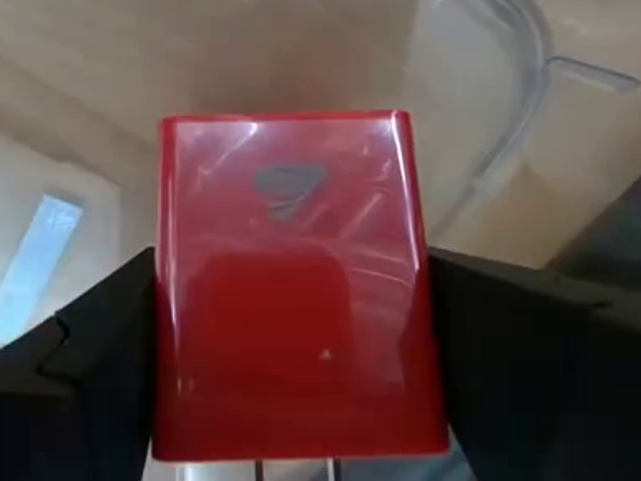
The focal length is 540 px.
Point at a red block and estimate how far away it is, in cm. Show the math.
Location: (289, 282)
Edge pixels: (155, 291), (429, 283)
Span in pixels = √((429 − 155)² + (291 − 283)²) = 274 px
Physical span ≈ 4.5 cm
Depth = focal length × physical span ÷ span in pixels = 540 × 4.5 ÷ 274 = 8.9 cm
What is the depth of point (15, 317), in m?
0.135
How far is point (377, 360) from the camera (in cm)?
8.3
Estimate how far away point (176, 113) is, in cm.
11.7
